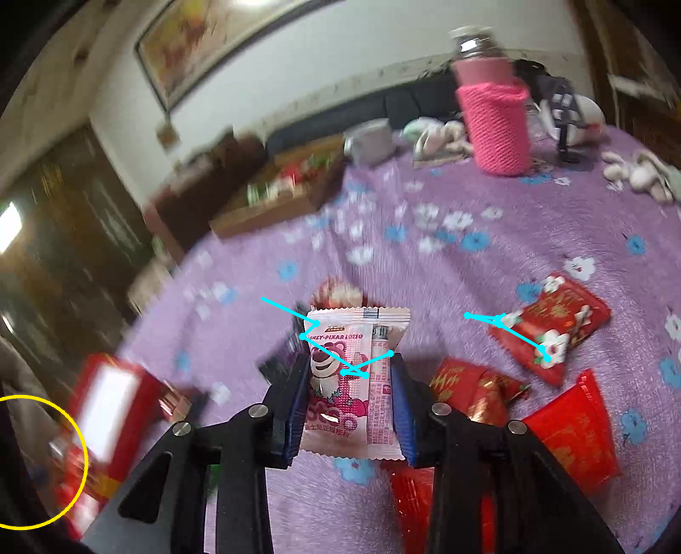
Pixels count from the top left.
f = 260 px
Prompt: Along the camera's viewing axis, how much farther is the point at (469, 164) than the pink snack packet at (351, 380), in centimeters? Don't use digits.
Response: nineteen centimetres

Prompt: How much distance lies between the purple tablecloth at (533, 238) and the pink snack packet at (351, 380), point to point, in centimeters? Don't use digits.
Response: eighteen centimetres

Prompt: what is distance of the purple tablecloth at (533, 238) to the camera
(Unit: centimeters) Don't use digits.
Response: seventeen centimetres

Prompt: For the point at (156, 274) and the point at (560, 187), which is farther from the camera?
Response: the point at (156, 274)

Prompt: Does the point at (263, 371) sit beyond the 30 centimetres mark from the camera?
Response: no

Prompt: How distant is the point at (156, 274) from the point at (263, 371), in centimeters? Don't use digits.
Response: two hundred thirty-one centimetres

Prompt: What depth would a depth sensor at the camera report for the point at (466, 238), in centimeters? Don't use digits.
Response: twenty centimetres

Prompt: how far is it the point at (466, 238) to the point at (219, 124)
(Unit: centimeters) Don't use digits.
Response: two hundred seventeen centimetres

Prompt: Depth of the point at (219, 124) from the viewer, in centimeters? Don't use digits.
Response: one hundred fifty-six centimetres

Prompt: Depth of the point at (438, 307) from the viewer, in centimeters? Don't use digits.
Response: sixteen centimetres

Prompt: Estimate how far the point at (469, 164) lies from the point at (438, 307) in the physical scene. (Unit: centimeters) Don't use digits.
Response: twenty-five centimetres

